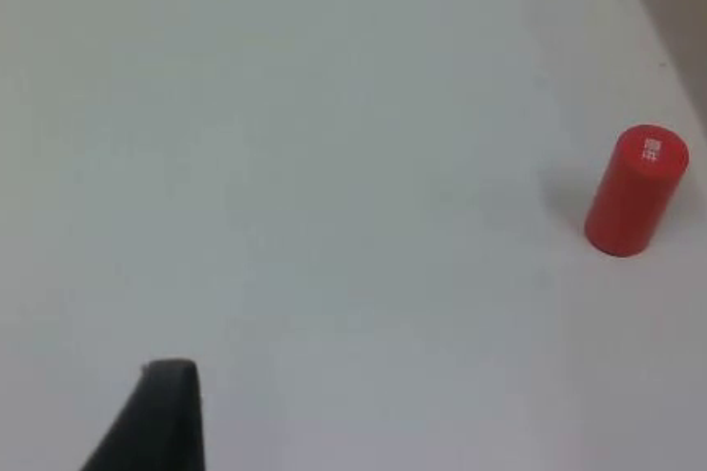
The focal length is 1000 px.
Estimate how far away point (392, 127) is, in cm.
51.8
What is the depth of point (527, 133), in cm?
51.3
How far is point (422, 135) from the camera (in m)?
0.514
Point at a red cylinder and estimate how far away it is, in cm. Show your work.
Position in the image: (635, 189)
Edges: (603, 252), (665, 129)
Span in pixels = sqrt((665 - 603)^2 + (252 - 129)^2) = 138 px
Real span: about 6.4 cm
Distance = focal length * real span / span in pixels = 1000 * 6.4 / 138 = 46.4 cm
